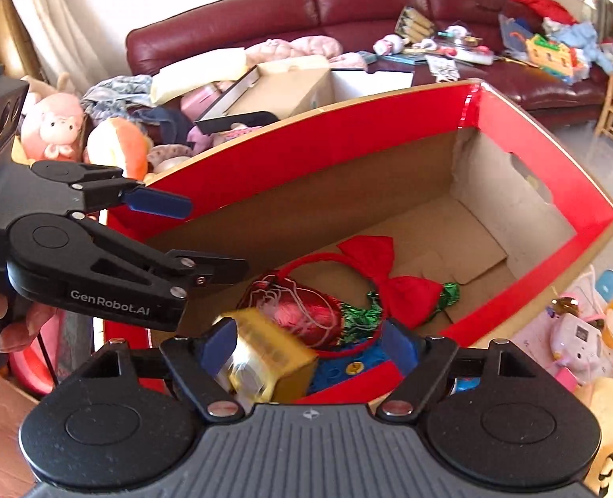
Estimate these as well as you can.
1. Need depth of pixel (505, 65) from the camera. Answer in inches. Format: JSON
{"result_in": 45.1}
2. I want to know how far pixel (533, 255) is from the camera. Answer in inches. Format: JSON
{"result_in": 13.6}
3. Please tell me the depth of pixel (111, 100) as seen from the camera. Answer in inches. Format: JSON
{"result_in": 30.5}
4. In this image, which is closer: pixel (503, 92) or pixel (97, 335)? Format: JSON
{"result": "pixel (97, 335)"}
5. what is distance of pixel (531, 368) to the camera
Answer in inches. Format: JSON
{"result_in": 2.5}
6. Distance between pixel (505, 65) and pixel (468, 359) please
Answer in inches. Format: JSON
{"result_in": 72.5}
